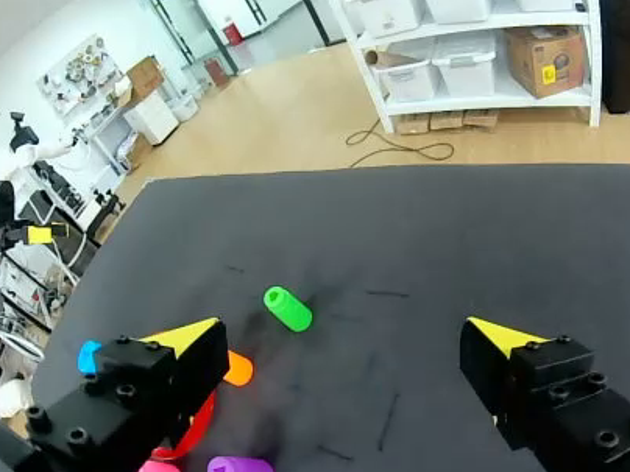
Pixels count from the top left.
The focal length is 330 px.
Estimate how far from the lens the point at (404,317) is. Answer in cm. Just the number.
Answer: 29.6
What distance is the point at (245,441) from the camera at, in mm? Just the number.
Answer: 285
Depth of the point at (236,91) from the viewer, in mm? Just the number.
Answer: 3506
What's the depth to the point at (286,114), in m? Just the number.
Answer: 2.406
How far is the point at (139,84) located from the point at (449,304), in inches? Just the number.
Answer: 161.6
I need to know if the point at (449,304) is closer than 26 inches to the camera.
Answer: Yes.
